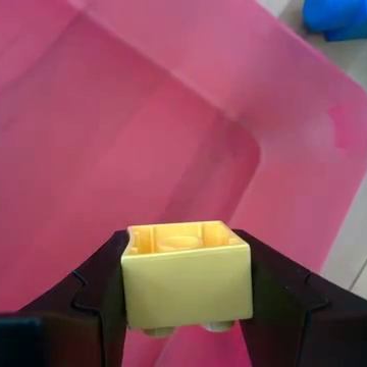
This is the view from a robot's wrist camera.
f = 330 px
Please compare the spot at pixel (321, 252) and the small yellow brick at (185, 277) and say which is nearer to the camera. Reply in plain English.
Answer:
Looking at the spot at pixel (321, 252) and the small yellow brick at (185, 277), the camera sits closer to the small yellow brick at (185, 277).
What's the depth to the spot at pixel (106, 116)? [cm] Reply in plain English.
Answer:
The depth of the spot at pixel (106, 116) is 16.9 cm.
Find which of the spot at pixel (340, 309) and the spot at pixel (215, 172) lies farther from the camera. Reply in plain English.
Answer:
Depth comparison of the spot at pixel (340, 309) and the spot at pixel (215, 172): the farther is the spot at pixel (215, 172).
